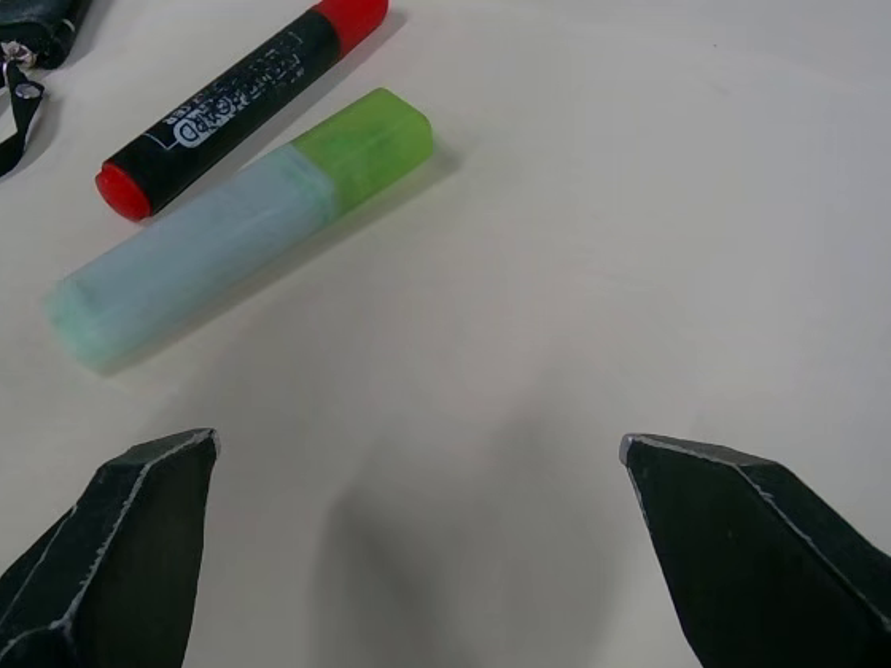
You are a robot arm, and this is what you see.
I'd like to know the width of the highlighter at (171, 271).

Somewhere near 0.024 meters.

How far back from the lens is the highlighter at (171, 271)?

Depth: 0.159 meters.

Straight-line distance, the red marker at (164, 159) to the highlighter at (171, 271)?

The distance is about 0.038 meters.

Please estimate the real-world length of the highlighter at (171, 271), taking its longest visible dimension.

That's around 0.113 meters.

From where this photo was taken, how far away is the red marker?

Roughly 0.175 meters from the viewpoint.

